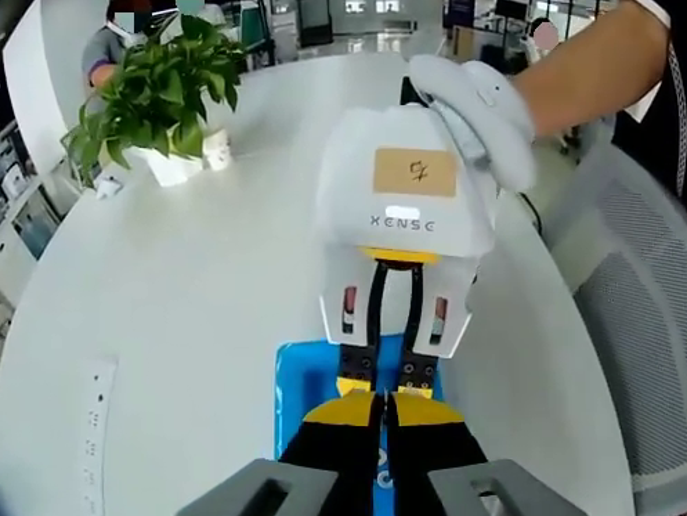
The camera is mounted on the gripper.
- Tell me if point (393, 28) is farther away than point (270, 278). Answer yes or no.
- yes
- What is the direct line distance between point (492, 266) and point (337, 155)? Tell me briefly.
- The straight-line distance between point (492, 266) and point (337, 155) is 278 millimetres.
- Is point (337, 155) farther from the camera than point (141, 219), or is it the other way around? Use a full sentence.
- Between point (141, 219) and point (337, 155), the one that lies farther from the camera is point (141, 219).
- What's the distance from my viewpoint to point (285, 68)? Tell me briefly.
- Along the camera's viewing axis, point (285, 68) is 1236 millimetres out.
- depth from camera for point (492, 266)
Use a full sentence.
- Seen from the camera, point (492, 266) lies at a depth of 308 millimetres.
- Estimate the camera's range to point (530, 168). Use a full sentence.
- As far as I can tell, point (530, 168) is 82 millimetres from the camera.
